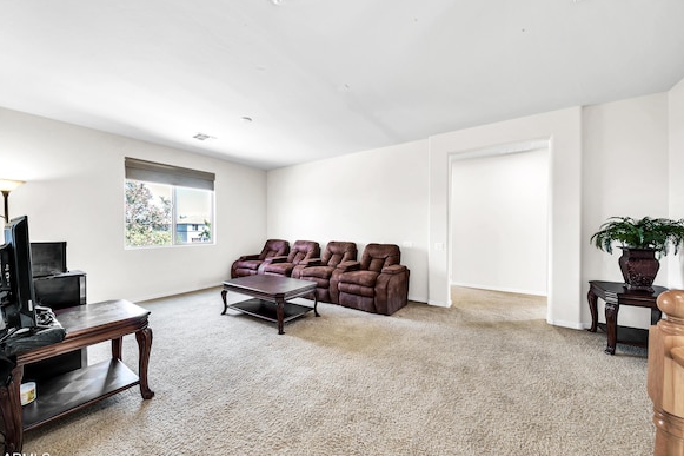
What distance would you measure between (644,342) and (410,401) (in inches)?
95.5

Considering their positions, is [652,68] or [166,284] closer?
[652,68]

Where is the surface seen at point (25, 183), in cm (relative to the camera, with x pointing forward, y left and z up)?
(350, 397, 56)

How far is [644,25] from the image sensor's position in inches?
80.2

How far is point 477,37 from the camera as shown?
2159 mm

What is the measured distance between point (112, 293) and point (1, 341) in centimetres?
348

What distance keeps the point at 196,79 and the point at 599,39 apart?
11.5 ft

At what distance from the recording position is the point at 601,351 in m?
2.71

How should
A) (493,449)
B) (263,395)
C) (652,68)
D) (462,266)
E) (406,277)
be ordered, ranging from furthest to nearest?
(462,266) → (406,277) → (652,68) → (263,395) → (493,449)

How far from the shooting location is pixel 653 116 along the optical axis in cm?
305

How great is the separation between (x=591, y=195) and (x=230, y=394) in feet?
14.3

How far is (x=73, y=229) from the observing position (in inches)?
154

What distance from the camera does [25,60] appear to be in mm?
2428

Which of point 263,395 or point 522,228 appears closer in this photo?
point 263,395

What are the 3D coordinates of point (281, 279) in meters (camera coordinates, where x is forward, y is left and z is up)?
(4.16, 0.90, -0.78)

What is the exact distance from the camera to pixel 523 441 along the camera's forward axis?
63.5 inches

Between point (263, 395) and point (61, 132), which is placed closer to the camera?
point (263, 395)

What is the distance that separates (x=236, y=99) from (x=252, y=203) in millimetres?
3532

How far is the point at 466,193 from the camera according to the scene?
231 inches

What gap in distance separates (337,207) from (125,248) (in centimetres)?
364

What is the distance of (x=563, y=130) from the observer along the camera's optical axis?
3.41m

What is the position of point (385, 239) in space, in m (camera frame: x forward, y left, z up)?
(5.03, -0.79, -0.21)

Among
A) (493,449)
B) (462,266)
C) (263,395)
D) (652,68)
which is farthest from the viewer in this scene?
(462,266)
